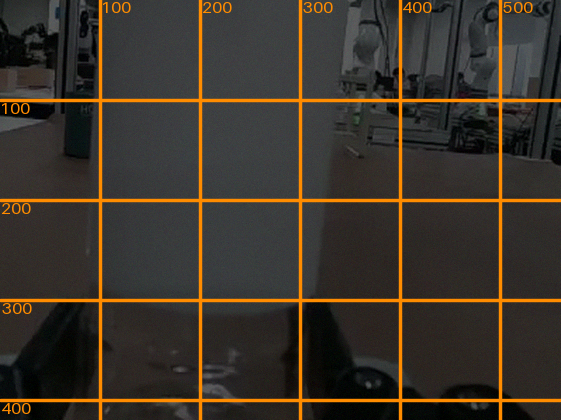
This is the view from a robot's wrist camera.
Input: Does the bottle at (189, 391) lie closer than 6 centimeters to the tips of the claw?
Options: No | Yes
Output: Yes
